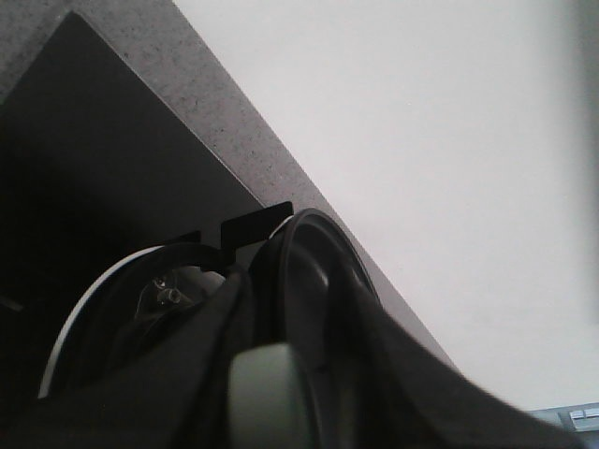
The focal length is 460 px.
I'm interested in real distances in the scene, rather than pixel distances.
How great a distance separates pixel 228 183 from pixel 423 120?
0.196 metres

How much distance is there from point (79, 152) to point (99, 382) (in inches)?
7.22

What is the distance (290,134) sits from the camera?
44.8 centimetres

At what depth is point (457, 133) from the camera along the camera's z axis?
432 millimetres

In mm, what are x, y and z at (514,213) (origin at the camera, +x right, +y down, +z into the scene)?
(241, 11, 520)

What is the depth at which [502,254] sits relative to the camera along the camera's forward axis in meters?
0.583

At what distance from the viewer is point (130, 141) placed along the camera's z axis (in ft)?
0.854

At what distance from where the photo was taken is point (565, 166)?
1.505 ft

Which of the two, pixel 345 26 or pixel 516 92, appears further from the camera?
pixel 516 92

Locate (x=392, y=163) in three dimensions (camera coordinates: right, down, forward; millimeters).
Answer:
(94, -42, 469)

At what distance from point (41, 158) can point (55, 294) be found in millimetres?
61

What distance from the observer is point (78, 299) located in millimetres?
201

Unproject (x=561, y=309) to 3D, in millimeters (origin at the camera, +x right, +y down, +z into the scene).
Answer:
(384, 155, 681)

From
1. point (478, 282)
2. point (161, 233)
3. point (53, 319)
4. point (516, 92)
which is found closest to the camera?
point (53, 319)

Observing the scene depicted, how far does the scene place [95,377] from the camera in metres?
0.171

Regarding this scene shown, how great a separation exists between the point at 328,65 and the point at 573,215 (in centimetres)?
33.5

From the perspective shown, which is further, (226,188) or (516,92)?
(516,92)

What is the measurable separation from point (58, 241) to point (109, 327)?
0.046 m

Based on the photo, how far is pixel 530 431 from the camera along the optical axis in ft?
0.204

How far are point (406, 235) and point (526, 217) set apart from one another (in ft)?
0.439

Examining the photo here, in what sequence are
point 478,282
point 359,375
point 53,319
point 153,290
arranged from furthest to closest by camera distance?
point 478,282 → point 153,290 → point 53,319 → point 359,375

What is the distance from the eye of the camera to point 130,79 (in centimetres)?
27.7

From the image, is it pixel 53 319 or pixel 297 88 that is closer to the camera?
pixel 53 319
